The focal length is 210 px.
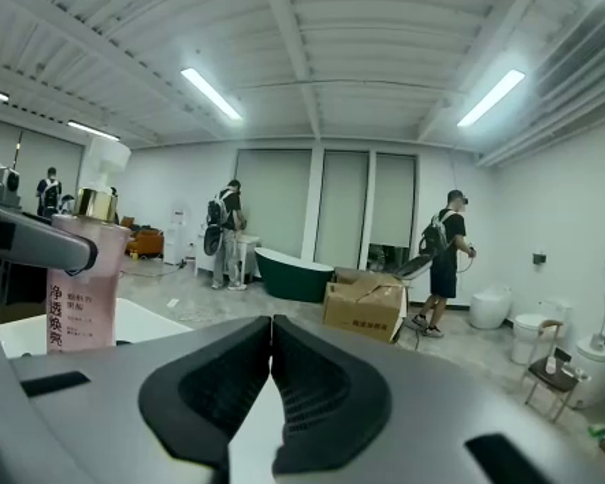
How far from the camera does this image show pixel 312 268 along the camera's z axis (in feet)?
10.155

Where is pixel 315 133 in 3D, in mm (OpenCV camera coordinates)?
(253, -1828, 3229)

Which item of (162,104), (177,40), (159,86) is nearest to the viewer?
(177,40)

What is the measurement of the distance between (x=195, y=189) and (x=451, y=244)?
456.0 centimetres

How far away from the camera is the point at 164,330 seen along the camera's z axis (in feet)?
2.980

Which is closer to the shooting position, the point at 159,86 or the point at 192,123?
the point at 159,86

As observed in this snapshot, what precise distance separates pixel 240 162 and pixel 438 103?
352.4 centimetres

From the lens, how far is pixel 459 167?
309.7 cm

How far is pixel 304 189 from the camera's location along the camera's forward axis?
3720 millimetres

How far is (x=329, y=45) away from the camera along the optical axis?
1.530 m

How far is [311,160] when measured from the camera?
11.996 feet

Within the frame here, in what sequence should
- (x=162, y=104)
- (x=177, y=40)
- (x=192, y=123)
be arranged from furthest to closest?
(x=192, y=123), (x=162, y=104), (x=177, y=40)

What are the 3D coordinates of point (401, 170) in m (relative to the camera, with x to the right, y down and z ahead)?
(1.775, -1.221, 3.396)

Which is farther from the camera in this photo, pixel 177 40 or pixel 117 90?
pixel 117 90

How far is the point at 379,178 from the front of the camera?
3.472m

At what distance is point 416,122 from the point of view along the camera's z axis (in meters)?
2.786

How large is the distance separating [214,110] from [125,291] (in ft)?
10.397

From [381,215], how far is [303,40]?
2846 mm

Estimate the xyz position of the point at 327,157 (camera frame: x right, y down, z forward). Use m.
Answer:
(0.491, -1.536, 3.631)

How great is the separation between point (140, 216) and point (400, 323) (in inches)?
229.10

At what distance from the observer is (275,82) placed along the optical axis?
217.0 cm

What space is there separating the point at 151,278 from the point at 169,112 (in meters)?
3.024

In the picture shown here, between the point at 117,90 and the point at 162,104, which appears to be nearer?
the point at 117,90
